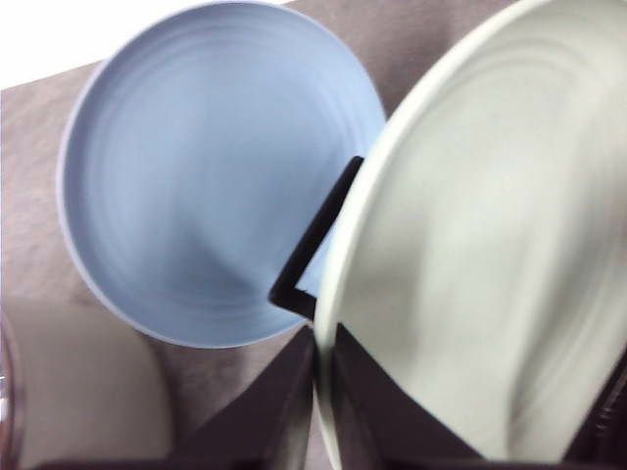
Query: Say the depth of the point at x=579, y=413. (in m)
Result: Somewhere near 0.195 meters.
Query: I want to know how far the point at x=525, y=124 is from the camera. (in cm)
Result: That's 15.0 centimeters.
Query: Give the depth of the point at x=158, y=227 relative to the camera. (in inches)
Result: Close to 10.0 inches.
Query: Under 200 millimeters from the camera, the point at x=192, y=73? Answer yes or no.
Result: No
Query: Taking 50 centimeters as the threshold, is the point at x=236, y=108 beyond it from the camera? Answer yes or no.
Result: No
